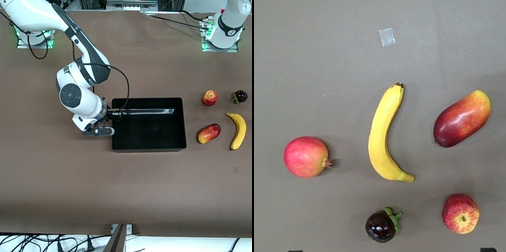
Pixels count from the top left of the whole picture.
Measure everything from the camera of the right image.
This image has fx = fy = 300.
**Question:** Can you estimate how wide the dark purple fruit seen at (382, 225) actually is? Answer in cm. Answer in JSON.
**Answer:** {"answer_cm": 6.3}

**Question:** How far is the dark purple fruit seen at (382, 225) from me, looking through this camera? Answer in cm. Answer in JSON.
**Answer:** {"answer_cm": 56.3}

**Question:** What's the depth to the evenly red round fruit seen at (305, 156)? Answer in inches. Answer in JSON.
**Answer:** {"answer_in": 20.7}

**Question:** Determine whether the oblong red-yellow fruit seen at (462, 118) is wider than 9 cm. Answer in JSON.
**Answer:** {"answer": false}

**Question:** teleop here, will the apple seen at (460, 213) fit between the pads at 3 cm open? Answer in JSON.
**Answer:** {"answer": false}

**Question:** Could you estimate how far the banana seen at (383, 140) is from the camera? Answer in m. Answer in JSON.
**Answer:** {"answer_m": 0.549}

